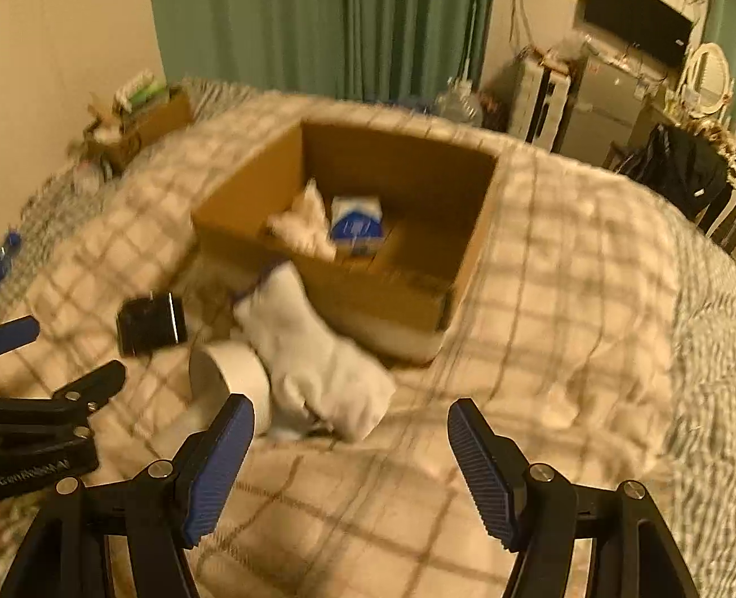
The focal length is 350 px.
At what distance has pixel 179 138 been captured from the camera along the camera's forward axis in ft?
1.534

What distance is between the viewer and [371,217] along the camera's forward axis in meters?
0.374

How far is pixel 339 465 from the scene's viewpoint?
0.202 m

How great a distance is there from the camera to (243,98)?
64.2cm

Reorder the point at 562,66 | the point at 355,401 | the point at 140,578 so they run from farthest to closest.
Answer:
the point at 562,66 → the point at 355,401 → the point at 140,578

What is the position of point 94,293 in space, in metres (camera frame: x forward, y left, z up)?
(0.299, 0.298, 0.009)

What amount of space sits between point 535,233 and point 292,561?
0.400 metres

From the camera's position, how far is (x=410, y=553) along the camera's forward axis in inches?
5.88

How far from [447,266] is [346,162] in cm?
16.5

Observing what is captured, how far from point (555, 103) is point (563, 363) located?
1.806m

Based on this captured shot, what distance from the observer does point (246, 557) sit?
0.144 metres

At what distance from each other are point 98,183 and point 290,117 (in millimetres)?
402

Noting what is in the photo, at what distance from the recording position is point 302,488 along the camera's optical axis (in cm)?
18.8

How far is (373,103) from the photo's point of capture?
2.191 metres

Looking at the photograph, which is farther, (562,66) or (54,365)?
(562,66)

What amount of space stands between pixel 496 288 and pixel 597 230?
0.574 feet

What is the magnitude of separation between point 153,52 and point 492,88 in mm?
1938

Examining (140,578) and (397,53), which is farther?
(397,53)

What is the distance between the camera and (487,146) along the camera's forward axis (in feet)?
1.687

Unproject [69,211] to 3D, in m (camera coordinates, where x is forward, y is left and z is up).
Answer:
(0.465, 0.556, 0.175)

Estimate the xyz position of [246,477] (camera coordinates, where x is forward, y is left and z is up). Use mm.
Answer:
(199, 79, -117)

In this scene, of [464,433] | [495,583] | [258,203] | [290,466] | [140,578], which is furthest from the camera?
[258,203]

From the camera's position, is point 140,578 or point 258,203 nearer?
point 140,578
